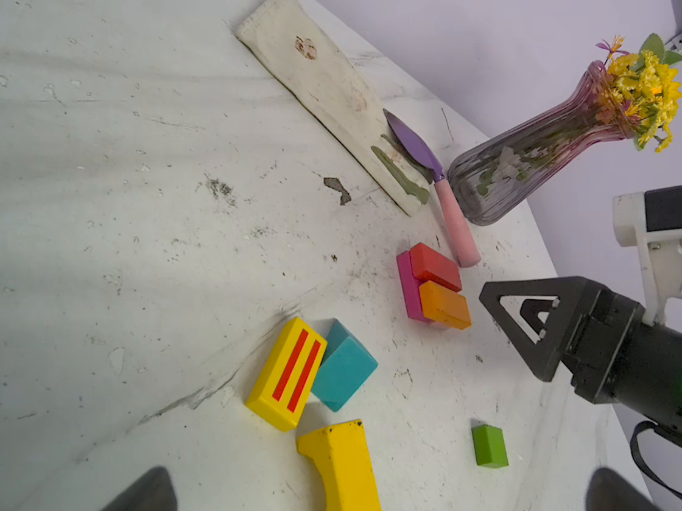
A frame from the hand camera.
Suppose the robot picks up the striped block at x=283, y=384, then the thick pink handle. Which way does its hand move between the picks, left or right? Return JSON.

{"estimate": "right"}

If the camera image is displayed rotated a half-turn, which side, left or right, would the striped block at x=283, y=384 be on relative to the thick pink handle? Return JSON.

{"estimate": "right"}

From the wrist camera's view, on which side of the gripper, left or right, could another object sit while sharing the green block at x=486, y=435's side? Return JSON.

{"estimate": "right"}

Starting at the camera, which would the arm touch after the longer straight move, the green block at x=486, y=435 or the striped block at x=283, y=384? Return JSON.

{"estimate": "the green block"}

